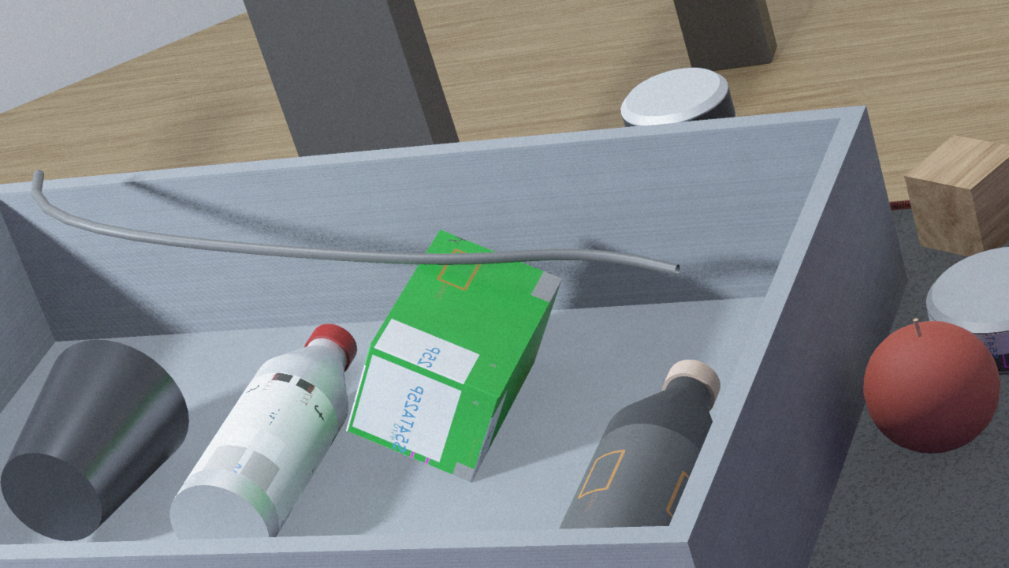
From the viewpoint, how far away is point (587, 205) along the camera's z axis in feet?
5.403

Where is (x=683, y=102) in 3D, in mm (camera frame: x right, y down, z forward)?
(106, -107, 1623)

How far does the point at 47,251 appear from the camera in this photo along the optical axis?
180.3 cm

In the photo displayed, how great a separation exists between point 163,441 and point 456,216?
0.226 meters

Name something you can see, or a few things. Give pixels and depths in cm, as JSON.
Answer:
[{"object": "bottle", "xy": [269, 443], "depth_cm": 155.3}]

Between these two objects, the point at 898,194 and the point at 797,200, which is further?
the point at 898,194

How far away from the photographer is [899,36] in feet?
13.074

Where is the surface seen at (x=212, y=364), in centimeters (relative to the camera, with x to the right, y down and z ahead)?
(-18.8, 5.2, 176.0)

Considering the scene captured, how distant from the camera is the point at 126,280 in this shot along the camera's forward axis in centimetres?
179.6

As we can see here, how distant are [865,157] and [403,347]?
0.284m

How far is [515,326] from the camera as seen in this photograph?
1.567m

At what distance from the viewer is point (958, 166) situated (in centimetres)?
161.8

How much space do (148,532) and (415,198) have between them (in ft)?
0.859

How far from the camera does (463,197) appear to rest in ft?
5.487

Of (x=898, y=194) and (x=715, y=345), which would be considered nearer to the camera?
(x=715, y=345)

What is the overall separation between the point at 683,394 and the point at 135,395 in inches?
13.37

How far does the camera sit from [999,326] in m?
1.491
